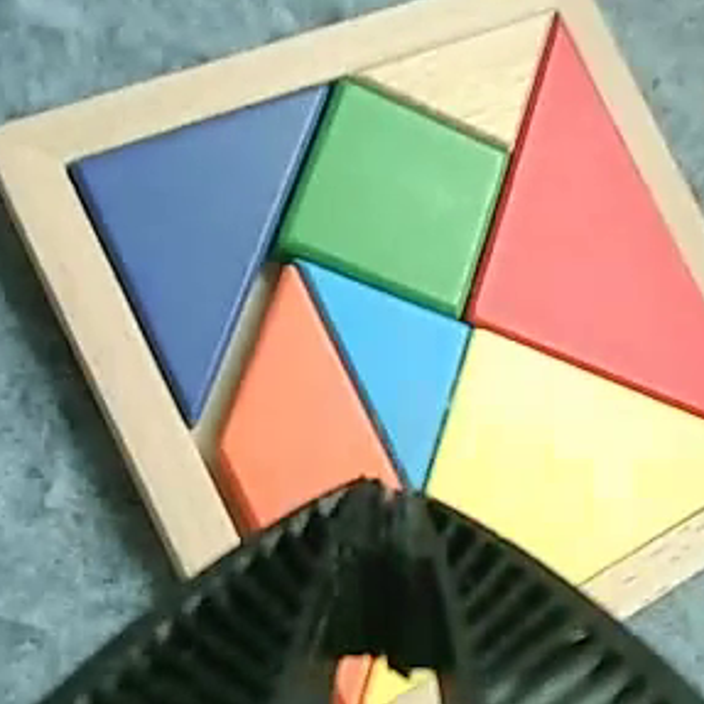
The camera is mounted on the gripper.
Test: the green square at 396,192 width greater than 7.2 centimetres? (Y/N)
N
Estimate depth: the yellow triangle at 585,447. Reply in plain English.
About 20.2 centimetres.
Report the depth value at the square wooden tray at 79,342. Reply in plain English.
Somewhere near 17.5 centimetres.
Estimate the real-world distance between the square wooden tray at 79,342 and the red triangle at 602,248. Reply in plain English.
It comes to 9.7 centimetres.
